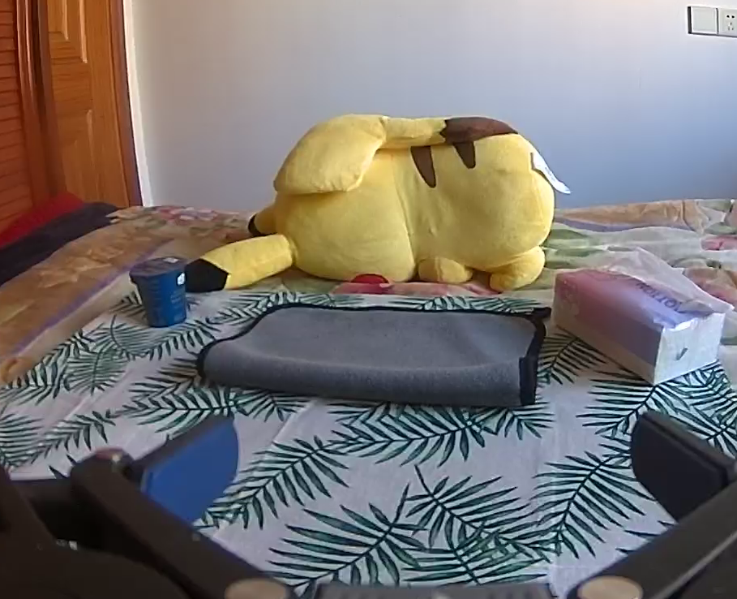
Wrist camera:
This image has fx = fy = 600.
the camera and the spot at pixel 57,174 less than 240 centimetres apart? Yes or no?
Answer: Yes
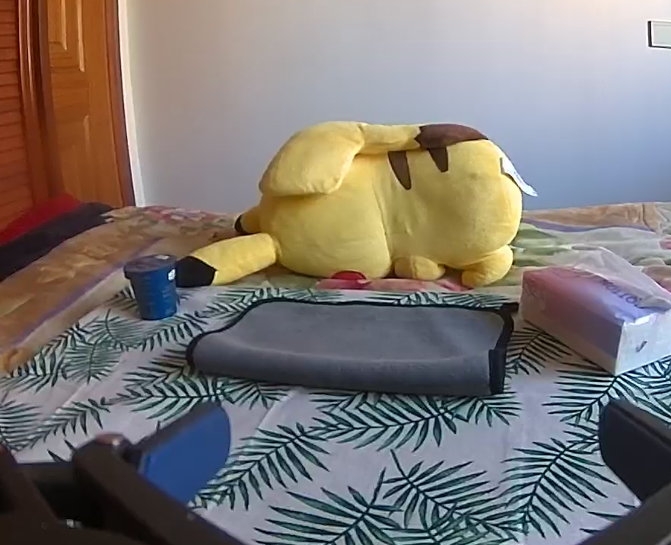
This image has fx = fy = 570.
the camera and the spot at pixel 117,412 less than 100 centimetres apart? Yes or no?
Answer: Yes
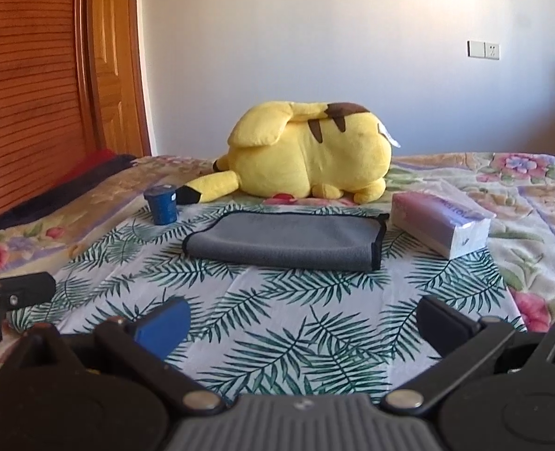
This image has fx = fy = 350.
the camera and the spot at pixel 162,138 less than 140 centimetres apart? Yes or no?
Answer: No
